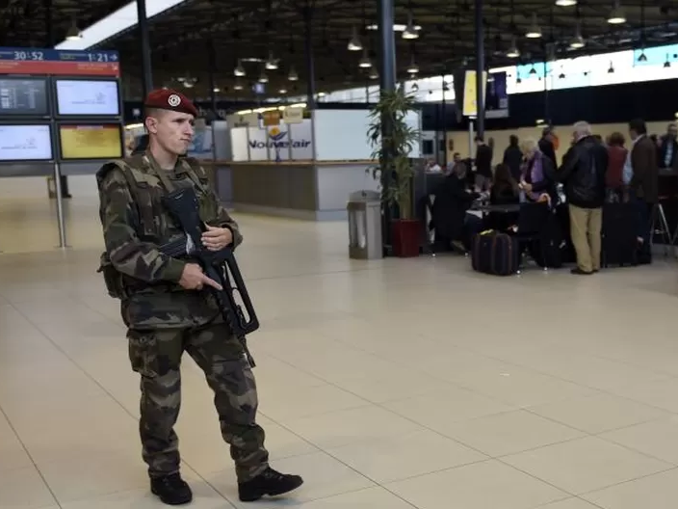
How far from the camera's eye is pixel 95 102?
12.0 metres

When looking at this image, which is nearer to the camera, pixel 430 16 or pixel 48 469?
pixel 48 469

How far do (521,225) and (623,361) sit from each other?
3766mm

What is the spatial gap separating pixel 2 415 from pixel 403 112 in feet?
21.2

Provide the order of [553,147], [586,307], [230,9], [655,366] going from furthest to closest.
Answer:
1. [230,9]
2. [553,147]
3. [586,307]
4. [655,366]

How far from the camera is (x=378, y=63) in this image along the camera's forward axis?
1032 centimetres

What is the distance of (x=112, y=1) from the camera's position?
1997cm

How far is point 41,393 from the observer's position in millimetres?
4750

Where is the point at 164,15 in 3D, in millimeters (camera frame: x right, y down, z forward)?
(-4537, -6189, 21855)

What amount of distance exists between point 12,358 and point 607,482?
4.04 metres

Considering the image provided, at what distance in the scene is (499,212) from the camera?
959 cm

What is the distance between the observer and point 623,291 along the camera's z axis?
286 inches

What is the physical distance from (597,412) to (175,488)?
6.83 ft

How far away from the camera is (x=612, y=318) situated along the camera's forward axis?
244 inches

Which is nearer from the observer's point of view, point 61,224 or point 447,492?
point 447,492

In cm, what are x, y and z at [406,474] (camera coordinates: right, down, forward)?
(27, 88, 337)

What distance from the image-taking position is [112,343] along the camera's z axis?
5.95 metres

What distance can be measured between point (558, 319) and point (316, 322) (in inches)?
71.4

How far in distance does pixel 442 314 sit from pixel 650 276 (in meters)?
2.66

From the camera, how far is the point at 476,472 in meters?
3.36

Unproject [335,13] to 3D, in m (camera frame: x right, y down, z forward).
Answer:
(-0.09, -6.65, 23.14)

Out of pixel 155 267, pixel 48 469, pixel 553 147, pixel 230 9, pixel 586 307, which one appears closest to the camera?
pixel 155 267
